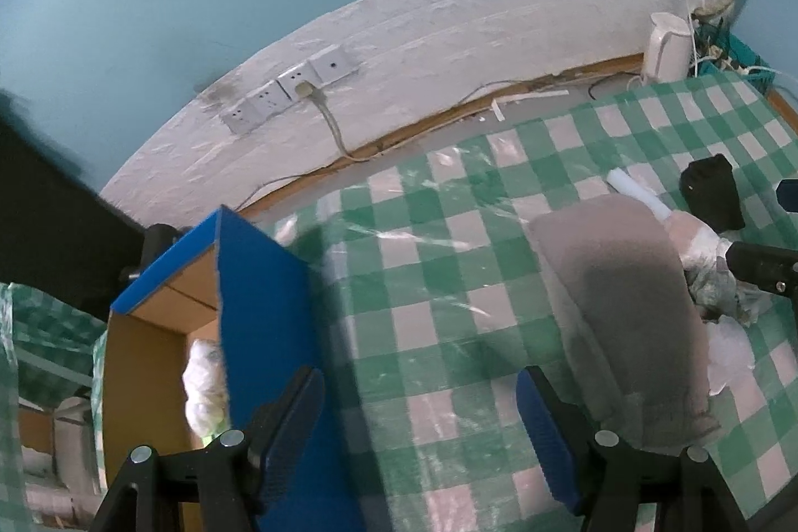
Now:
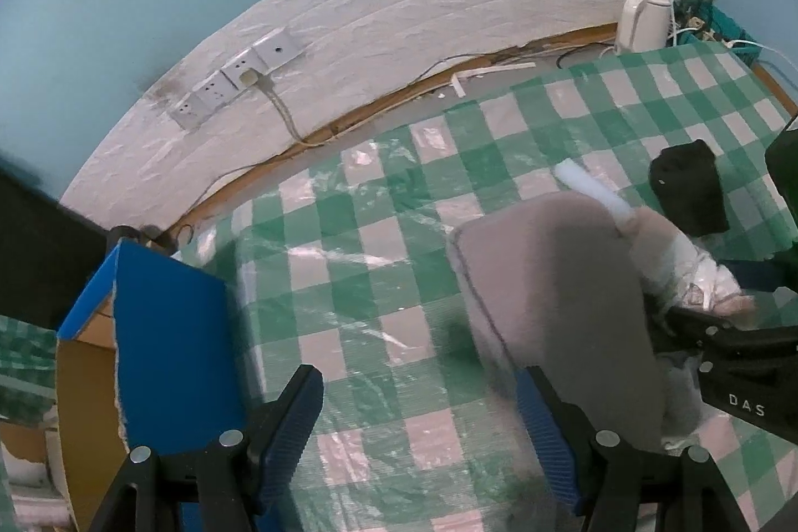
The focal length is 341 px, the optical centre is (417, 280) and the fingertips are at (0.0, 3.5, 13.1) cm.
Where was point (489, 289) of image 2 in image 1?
[565, 267]
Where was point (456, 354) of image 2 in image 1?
[535, 323]
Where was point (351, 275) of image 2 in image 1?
[440, 257]
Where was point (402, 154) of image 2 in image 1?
[482, 159]
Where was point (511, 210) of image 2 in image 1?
[576, 207]
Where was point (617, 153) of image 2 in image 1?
[653, 166]
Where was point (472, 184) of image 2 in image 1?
[541, 186]
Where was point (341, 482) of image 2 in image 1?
[428, 441]
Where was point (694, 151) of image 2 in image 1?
[715, 164]
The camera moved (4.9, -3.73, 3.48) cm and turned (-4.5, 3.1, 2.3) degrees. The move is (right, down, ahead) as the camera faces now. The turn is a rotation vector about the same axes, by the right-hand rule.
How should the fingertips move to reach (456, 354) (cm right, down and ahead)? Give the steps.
In image 1: (535, 323)
Lens distortion: small
Without the rotation = (535, 323) rotated by (4.5, -3.1, -2.3) degrees = (515, 291)
Disparity in y = 291 - 354 = -63 px
Pixels from centre = 291 - 280 = 11 px
Depth = (focal length * move down - pixels from centre * move ahead) / disparity = (341 * (-3.73) - 11 * 3.48) / (-63) = (-1271.93 - 38.28) / (-63) = -1310.21 / (-63) = 20.8 cm
Right of the camera = (x - centre x) * depth / focal length = (456 - 417) * 20.8 / 341 = 2.4 cm
Down from the camera = (y - centre y) * depth / focal length = (354 - 280) * 20.8 / 341 = 4.5 cm
Offset = (right, down, depth) - fingertips = (2.4, 4.5, 20.8) - (0.0, 3.5, 13.1) = (2.4, 1.0, 7.7) cm
Between the fingers? no
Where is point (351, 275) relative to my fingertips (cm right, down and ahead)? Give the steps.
In image 1: (440, 257)
Lens distortion: small
Without the rotation = (440, 257) rotated by (4.5, -3.1, -2.3) degrees = (420, 229)
Disparity in x = 420 - 351 = 69 px
Pixels from centre = 420 - 417 = 3 px
Depth = (focal length * move right - pixels from centre * move ahead) / disparity = (341 * 4.9 - 3 * 3.48) / 69 = (1670.9 - 10.44) / 69 = 1660.46 / 69 = 24.1 cm
Right of the camera = (x - centre x) * depth / focal length = (351 - 417) * 24.1 / 341 = -4.7 cm
Down from the camera = (y - centre y) * depth / focal length = (275 - 280) * 24.1 / 341 = -0.4 cm
Offset = (right, down, depth) - fingertips = (-4.7, -0.4, 24.1) - (0.0, 3.5, 13.1) = (-4.7, -3.9, 11.0) cm
Between the fingers? no
